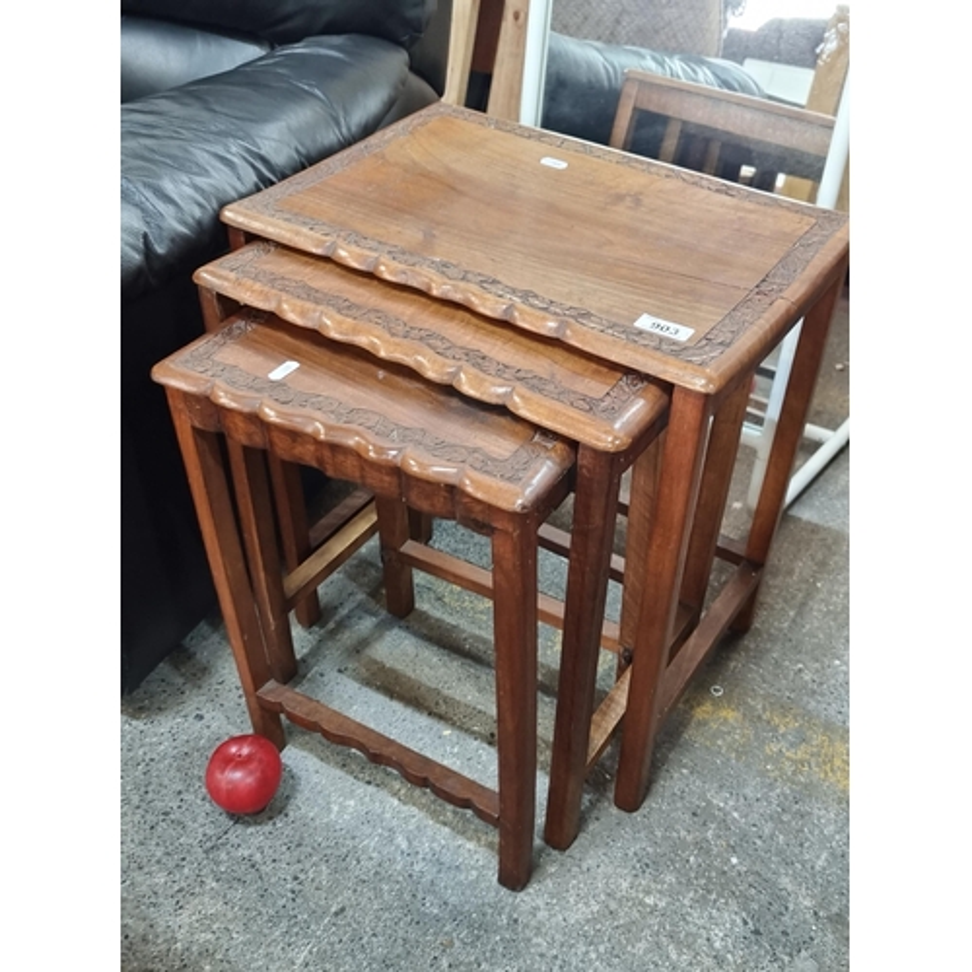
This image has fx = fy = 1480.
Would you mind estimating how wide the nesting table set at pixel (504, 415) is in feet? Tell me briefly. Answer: Close to 1.7 ft.
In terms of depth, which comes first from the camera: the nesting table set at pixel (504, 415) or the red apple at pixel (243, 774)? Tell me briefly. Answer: The nesting table set is closer.
